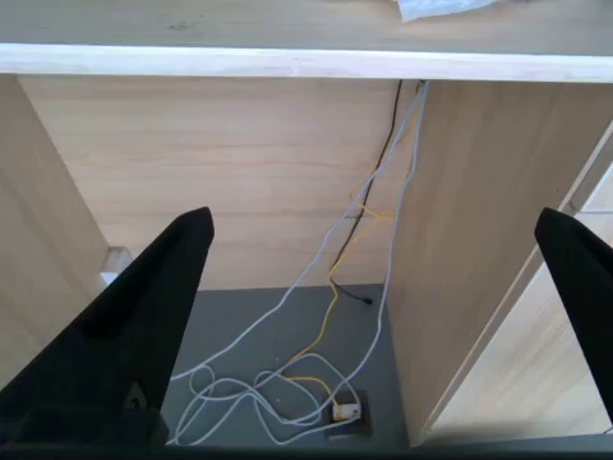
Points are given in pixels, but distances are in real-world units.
The direct distance between the point at (244, 270) and the point at (227, 426) works out to 387 mm.
The segment joining the point at (5, 123) and the point at (282, 392) has a length of 782 mm.
The distance between the lens and the point at (244, 270) is 1178 mm.
Looking at the point at (5, 123) and the point at (358, 309), the one further back is the point at (358, 309).
The point at (37, 68) lies at a distance from the point at (358, 309) of about 1008 mm.
The depth of the point at (37, 68) is 263 mm.
The point at (227, 426) appears at a camera distance of 1018 mm.
